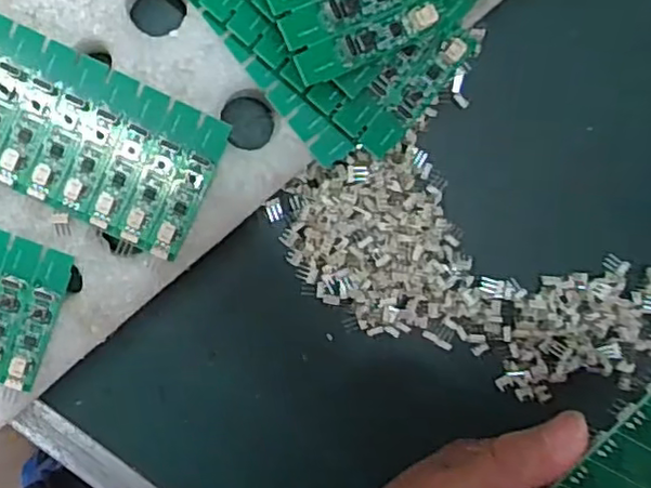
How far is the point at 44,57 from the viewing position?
27.3cm

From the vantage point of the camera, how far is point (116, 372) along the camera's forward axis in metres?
0.317

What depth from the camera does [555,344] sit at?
352 millimetres

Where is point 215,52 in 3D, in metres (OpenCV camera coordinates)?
(-0.047, -0.079, 0.288)

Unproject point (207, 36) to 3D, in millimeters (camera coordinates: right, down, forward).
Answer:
(-50, -86, 287)

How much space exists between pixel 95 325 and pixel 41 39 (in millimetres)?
120

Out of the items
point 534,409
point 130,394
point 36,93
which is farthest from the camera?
point 534,409

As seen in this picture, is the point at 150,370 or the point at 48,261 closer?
the point at 48,261

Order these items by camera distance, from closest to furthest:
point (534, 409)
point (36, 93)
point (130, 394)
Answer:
point (36, 93)
point (130, 394)
point (534, 409)

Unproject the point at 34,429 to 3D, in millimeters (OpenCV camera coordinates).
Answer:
(-141, 90, 311)

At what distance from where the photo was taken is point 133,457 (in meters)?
0.321

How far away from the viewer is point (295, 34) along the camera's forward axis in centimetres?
25.7

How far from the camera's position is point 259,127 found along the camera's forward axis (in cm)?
32.4

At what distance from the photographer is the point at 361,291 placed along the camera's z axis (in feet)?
1.086

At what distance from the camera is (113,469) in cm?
32.0

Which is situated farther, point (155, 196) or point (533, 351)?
point (533, 351)

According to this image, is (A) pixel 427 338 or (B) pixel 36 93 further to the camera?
(A) pixel 427 338

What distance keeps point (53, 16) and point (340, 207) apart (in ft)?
0.482

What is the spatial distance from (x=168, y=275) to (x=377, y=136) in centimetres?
10.4

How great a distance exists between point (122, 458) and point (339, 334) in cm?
12.3

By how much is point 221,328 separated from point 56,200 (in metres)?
0.100

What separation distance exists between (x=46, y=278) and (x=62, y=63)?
89 mm

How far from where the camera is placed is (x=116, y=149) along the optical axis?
280mm
